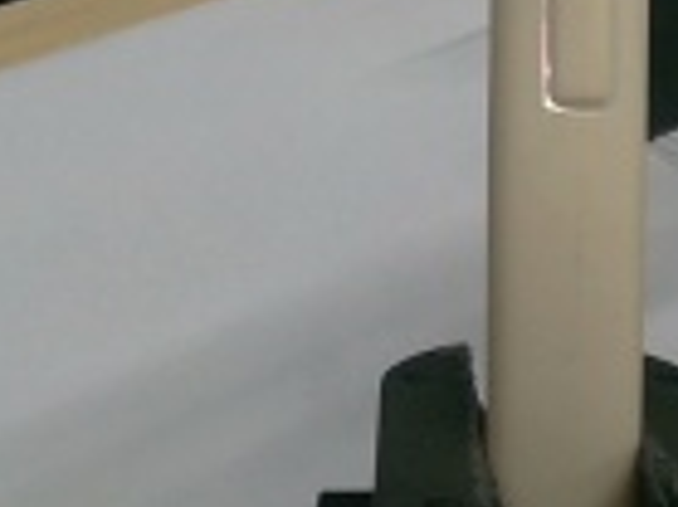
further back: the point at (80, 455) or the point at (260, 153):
The point at (260, 153).
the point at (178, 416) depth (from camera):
25.5 cm.
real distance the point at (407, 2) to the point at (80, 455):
23.9 cm.
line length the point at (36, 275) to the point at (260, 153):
8.1 cm.
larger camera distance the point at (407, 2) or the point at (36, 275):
The point at (407, 2).
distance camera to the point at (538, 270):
8.3 cm.
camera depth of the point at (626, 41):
8.3 cm.
